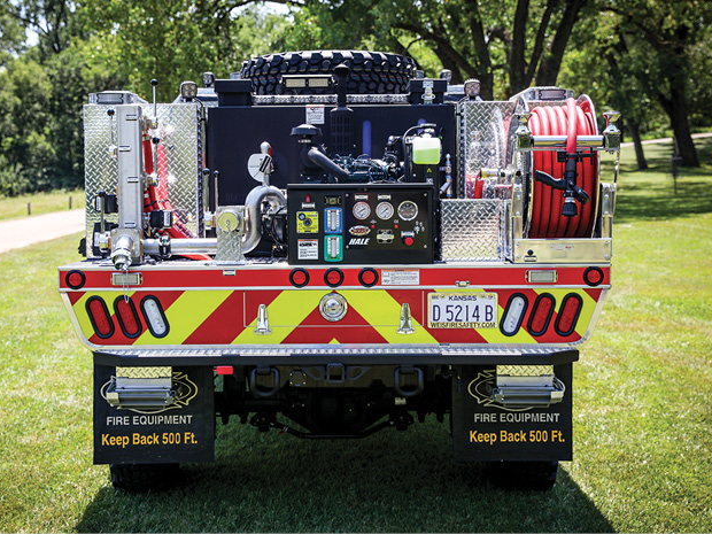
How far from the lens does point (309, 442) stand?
19.2 ft

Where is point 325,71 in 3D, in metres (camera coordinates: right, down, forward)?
(-0.22, -1.38, 5.85)

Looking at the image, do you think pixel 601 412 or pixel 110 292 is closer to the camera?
pixel 110 292

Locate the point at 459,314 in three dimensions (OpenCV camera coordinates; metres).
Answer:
(0.51, 0.23, 4.05)

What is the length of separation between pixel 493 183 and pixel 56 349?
5730 millimetres

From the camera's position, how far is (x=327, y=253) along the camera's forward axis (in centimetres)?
407

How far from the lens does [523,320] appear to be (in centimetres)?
408

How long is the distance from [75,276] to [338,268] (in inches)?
49.6

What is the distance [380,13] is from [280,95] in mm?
13063

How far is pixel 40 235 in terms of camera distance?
22.3 m

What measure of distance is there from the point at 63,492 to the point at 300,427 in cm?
190

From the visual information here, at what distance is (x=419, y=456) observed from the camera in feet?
18.0

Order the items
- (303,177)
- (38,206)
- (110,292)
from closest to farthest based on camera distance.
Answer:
1. (110,292)
2. (303,177)
3. (38,206)

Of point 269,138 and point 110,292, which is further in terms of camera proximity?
point 269,138

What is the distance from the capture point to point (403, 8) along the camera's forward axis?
18.3 meters

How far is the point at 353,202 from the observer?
4.07m

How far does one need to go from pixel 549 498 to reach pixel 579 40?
2452cm

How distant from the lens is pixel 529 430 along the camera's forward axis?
4314mm

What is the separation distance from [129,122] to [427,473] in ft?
9.07

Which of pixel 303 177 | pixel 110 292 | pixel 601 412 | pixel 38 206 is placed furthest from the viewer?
pixel 38 206

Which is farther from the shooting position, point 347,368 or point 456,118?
point 456,118

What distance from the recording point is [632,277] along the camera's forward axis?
13.4 metres

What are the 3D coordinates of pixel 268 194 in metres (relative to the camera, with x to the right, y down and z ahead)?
(-0.46, -0.38, 4.36)
